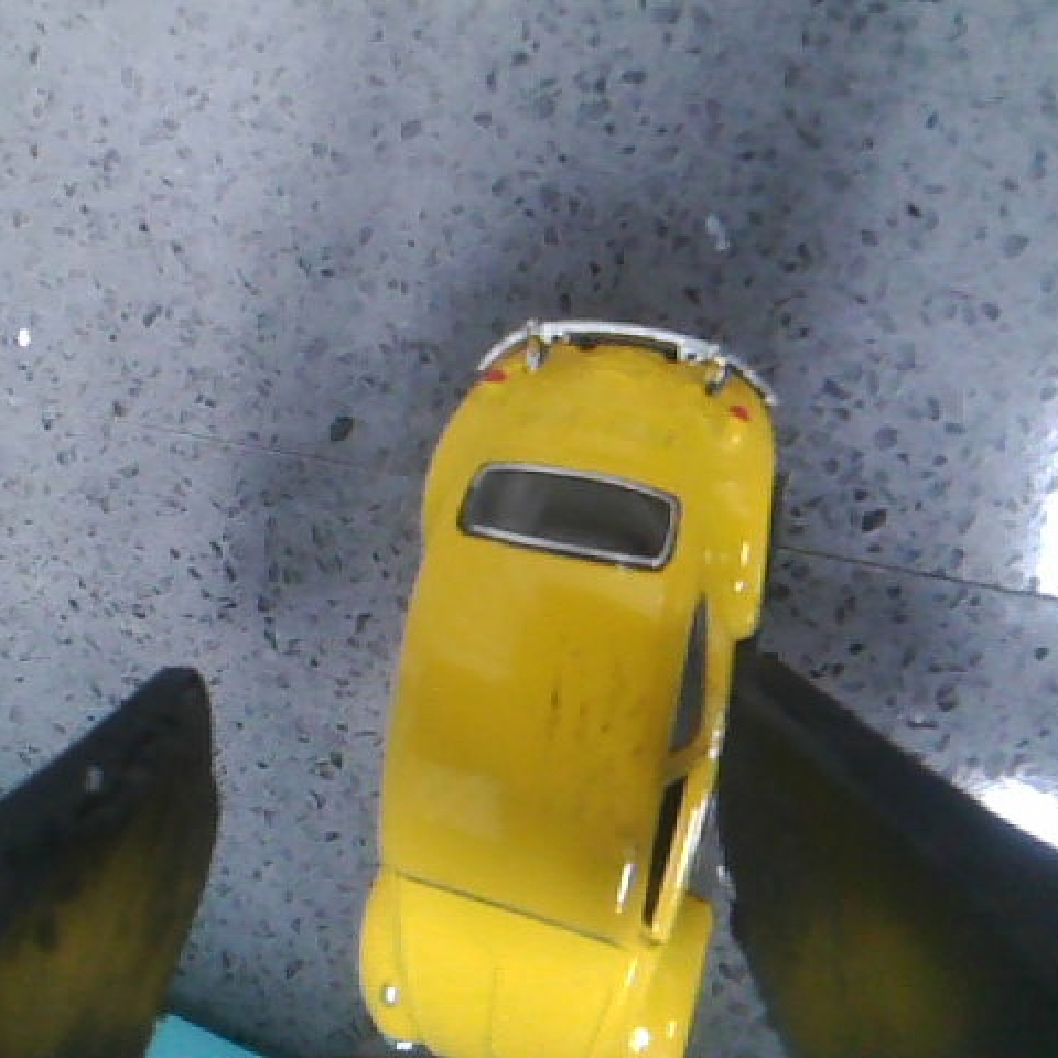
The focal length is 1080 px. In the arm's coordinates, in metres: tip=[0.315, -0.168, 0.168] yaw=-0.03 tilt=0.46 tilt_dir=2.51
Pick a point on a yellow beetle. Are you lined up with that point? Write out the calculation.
Yellow beetle: at (571, 706)
Where the gripper would land: (480, 767)
Error right in the image ≈ 0.011 m
Error up in the image ≈ 0.008 m
Image right, in the arm's axes = (cos(yaw), sin(yaw)) = (cos(-0.03), sin(-0.03)) = (1.000, -0.030)
Image up, in the arm's axes = (-sin(yaw), cos(yaw)) = (0.030, 1.000)
Move = error right × image right + error up × image up = 0.011 × (1.000, -0.030) + 0.008 × (0.030, 1.000) = (0.011, 0.008) m
New position = tip + move = (0.315, -0.168) + (0.011, 0.008) = (0.326, -0.160) m
Length of the move = √(0.011² + 0.008²) = 0.014 m
Lined up (within 0.02 m)? 0.014 < 0.02, so yes
